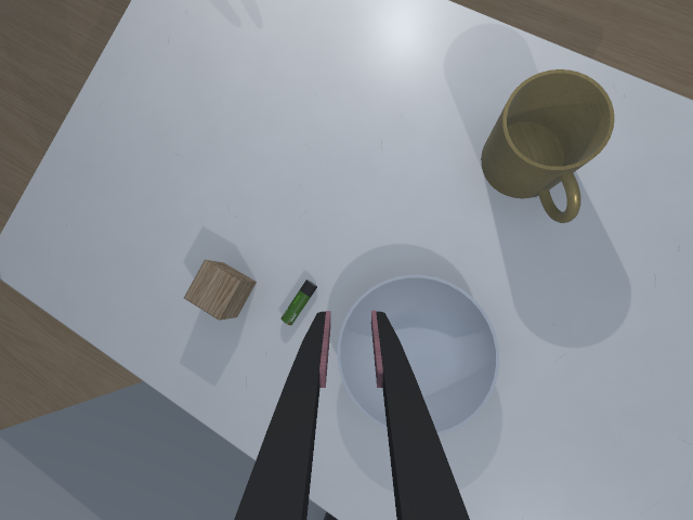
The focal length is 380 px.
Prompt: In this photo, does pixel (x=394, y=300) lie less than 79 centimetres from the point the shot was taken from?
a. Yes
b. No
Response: a. Yes

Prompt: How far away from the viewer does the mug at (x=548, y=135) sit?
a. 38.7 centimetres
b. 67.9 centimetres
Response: a. 38.7 centimetres

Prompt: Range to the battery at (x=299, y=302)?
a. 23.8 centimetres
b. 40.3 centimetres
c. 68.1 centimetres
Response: b. 40.3 centimetres

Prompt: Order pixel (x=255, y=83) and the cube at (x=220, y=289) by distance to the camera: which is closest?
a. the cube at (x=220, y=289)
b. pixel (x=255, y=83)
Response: a. the cube at (x=220, y=289)

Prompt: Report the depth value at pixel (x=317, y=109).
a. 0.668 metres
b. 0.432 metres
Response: b. 0.432 metres

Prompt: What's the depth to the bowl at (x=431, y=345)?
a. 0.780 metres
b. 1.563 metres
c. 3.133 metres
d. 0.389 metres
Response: d. 0.389 metres

